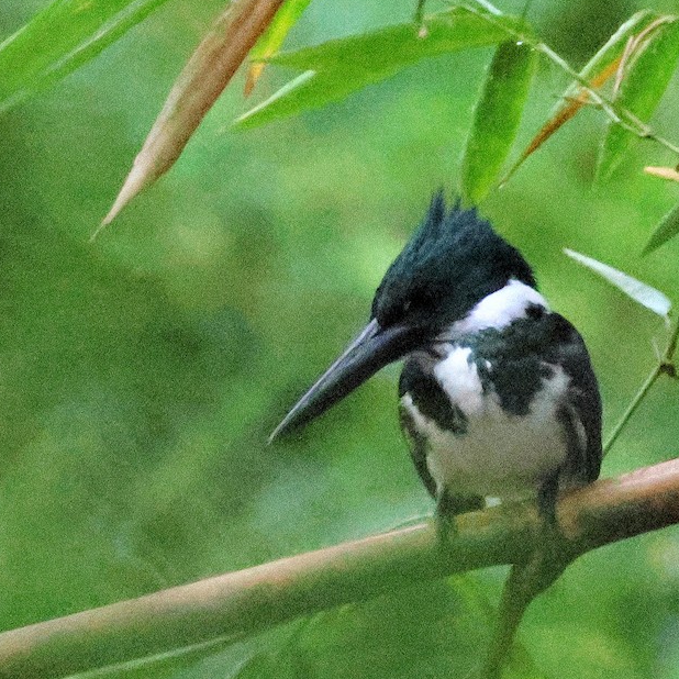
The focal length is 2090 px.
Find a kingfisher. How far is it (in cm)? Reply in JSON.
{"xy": [474, 371], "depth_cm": 81.8}
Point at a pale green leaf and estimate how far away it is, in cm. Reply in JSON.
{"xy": [497, 118], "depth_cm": 73.9}
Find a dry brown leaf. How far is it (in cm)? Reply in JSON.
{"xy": [203, 80], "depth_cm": 67.5}
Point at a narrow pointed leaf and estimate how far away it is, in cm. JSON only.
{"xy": [65, 34], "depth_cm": 66.6}
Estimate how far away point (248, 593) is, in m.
0.656
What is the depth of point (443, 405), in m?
0.823
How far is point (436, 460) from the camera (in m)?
0.834
